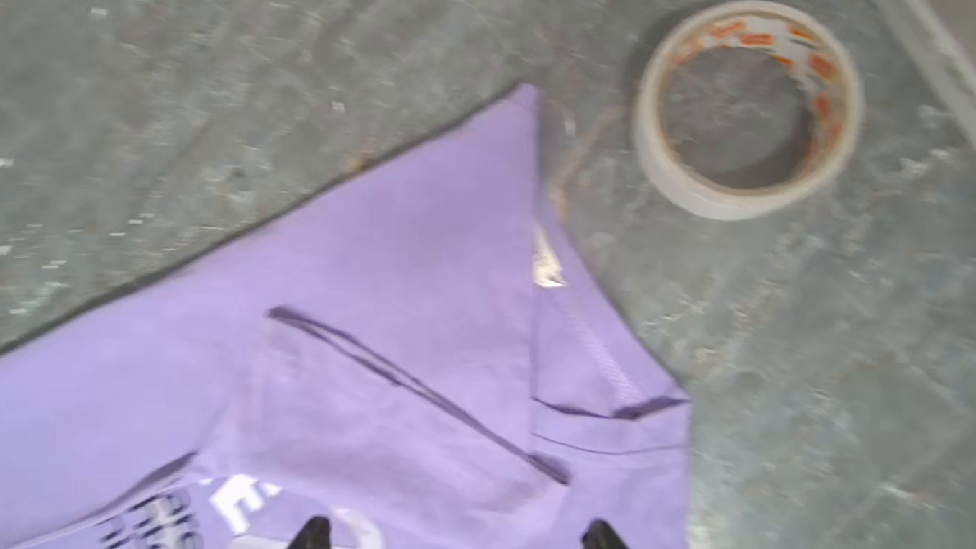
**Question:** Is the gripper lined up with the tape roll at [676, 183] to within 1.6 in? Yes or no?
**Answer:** no

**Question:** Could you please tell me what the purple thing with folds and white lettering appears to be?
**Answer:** It appears to be a piece of purple fabric, or something similarly soft and folded, with white print on it.

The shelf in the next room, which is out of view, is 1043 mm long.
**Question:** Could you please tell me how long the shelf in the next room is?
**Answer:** The shelf in the next room is 1043 mm long.

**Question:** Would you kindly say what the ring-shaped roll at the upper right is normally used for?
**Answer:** Sticking or sealing things

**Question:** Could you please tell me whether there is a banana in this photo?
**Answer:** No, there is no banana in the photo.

